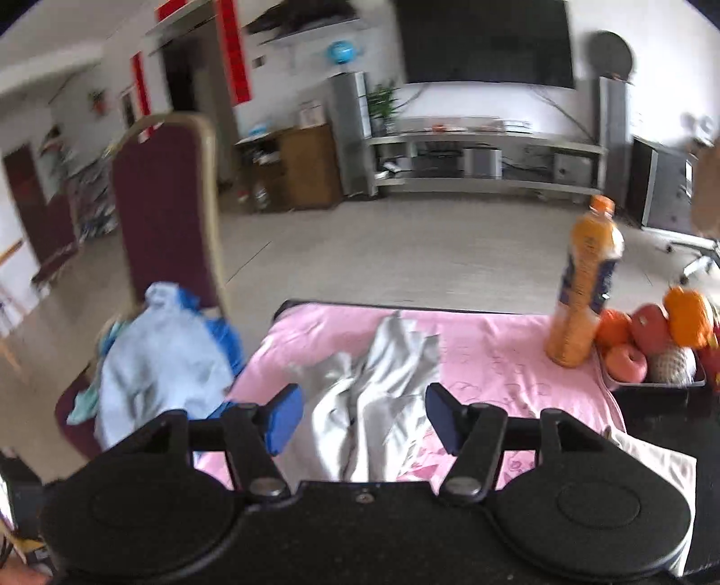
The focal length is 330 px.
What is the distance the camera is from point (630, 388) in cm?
41.6

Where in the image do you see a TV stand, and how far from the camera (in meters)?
[480, 184], 2.160 meters

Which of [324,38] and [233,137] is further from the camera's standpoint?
[233,137]

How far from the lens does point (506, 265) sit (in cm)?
149.8

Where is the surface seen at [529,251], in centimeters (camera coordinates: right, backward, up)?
(85.6, -158.0, 29.6)

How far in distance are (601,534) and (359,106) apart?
2.424 m

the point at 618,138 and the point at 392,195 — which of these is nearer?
the point at 618,138

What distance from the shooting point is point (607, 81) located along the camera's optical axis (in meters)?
1.330

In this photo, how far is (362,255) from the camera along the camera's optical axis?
1740 millimetres

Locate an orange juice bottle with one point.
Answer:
(585,288)

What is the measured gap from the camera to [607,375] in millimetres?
436

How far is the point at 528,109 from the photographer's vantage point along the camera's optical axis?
1.804 metres

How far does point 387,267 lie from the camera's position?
160.9 cm

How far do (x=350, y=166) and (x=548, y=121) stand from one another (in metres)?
1.497

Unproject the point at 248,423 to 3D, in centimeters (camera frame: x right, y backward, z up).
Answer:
(-3.1, -8.1, -3.1)

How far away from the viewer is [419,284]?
1.456 meters

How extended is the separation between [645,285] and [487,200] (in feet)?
4.226

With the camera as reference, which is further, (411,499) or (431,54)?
(431,54)

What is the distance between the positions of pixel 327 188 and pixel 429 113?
935mm
